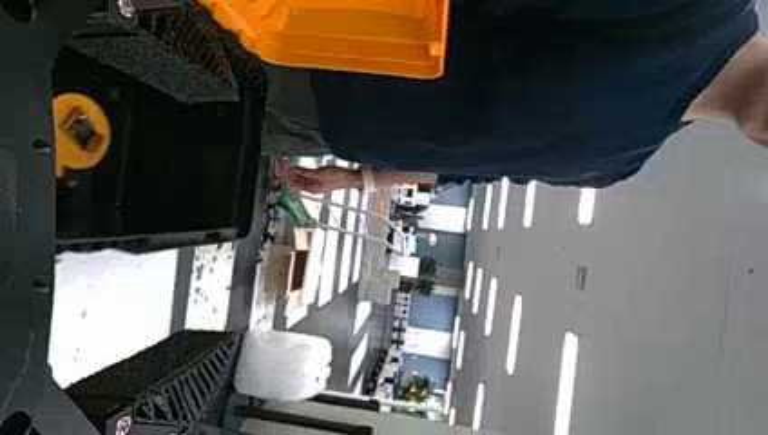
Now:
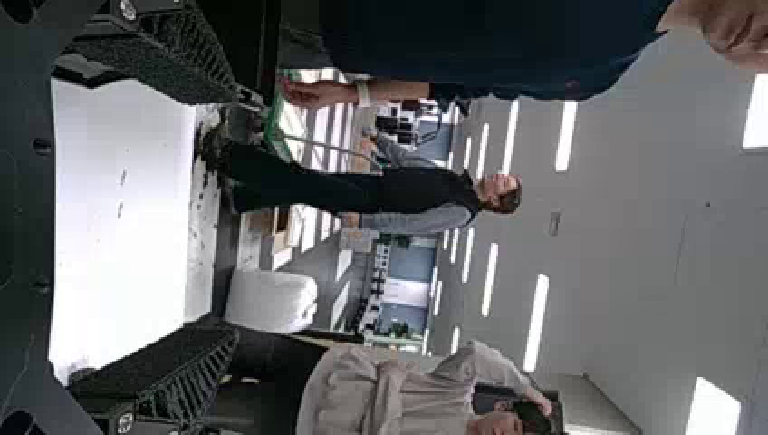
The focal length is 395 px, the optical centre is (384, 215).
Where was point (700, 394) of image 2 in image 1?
out of view
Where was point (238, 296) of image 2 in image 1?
[248, 362]
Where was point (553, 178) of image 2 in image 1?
[577, 231]
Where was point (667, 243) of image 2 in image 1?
[707, 308]
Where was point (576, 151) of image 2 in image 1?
[601, 207]
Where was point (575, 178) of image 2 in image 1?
[601, 232]
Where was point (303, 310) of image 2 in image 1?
[316, 375]
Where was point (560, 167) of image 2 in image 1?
[584, 220]
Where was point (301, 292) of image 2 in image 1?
[314, 355]
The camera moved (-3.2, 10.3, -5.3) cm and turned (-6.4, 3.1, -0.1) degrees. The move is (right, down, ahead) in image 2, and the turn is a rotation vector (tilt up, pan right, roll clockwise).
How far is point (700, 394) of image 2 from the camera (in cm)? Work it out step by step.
In image 1: out of view, so can't triangulate
Depth ≈ 199.7 cm
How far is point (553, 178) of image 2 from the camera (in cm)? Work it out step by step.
In image 1: (577, 231)
Lens distortion: small
Without the rotation = (577, 231) rotated by (6.4, -3.1, 0.1) degrees = (551, 187)
Disparity in y = 187 − 178 = 9 px, too small to triangulate
Depth ≈ 449.6 cm
